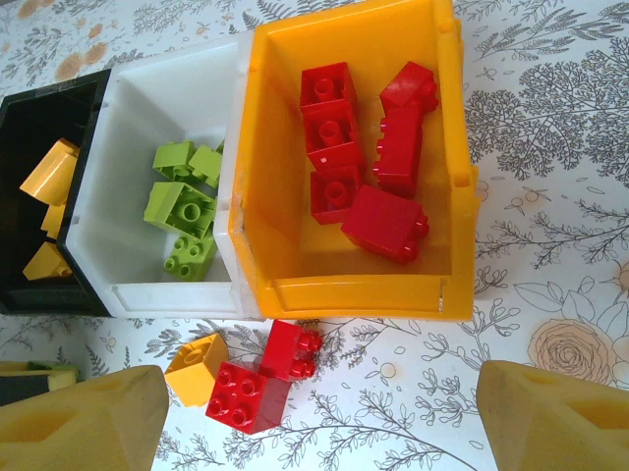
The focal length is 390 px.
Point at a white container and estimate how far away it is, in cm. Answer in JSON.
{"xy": [178, 95], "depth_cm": 29.7}
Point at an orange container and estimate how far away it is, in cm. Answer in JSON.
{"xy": [305, 269], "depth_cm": 26.3}
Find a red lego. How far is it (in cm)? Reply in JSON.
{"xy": [385, 223], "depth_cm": 22.2}
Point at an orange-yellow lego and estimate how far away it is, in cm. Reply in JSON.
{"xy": [191, 373], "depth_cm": 24.1}
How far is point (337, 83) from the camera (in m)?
0.258
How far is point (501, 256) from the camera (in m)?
0.228
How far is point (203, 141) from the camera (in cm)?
33.5
